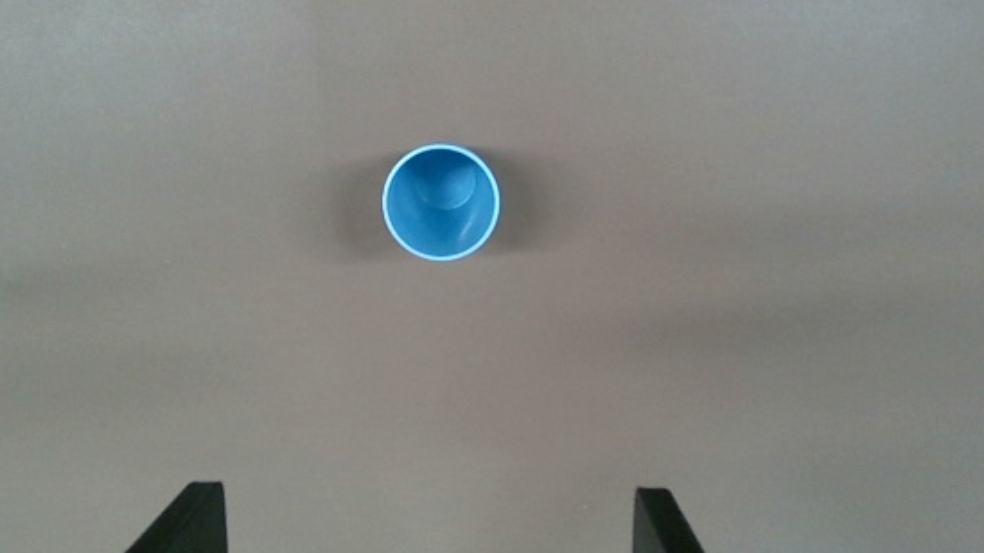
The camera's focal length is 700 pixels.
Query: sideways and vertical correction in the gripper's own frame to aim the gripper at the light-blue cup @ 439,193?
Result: 0.8 in left, 2.3 in up
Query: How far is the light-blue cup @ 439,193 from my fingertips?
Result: about 16.4 in
